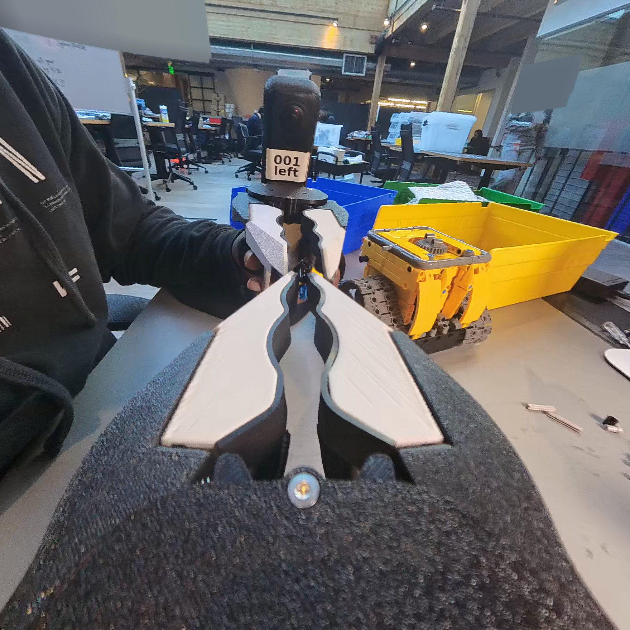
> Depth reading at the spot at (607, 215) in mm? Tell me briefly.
The spot at (607, 215) is at a depth of 3842 mm.
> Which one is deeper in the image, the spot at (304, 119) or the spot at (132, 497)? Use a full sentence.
Of the spot at (132, 497) and the spot at (304, 119), the camera is farther from the spot at (304, 119).
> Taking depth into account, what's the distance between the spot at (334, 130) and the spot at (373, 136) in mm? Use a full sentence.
A straight line from the spot at (334, 130) to the spot at (373, 136) would be 1830 mm long.
